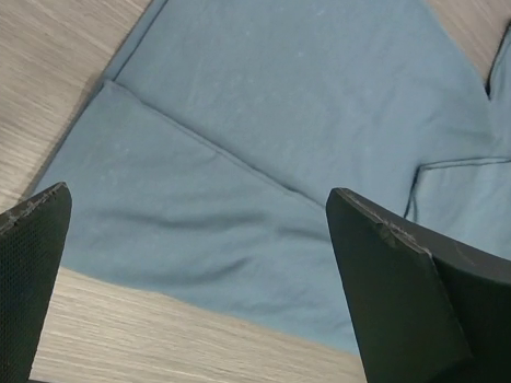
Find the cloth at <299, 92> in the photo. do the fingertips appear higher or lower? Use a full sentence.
In the photo, the fingertips appear lower than the cloth at <299, 92>.

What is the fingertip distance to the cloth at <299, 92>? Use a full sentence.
The straight-line distance between the gripper tips and the cloth at <299, 92> is 9.5 inches.

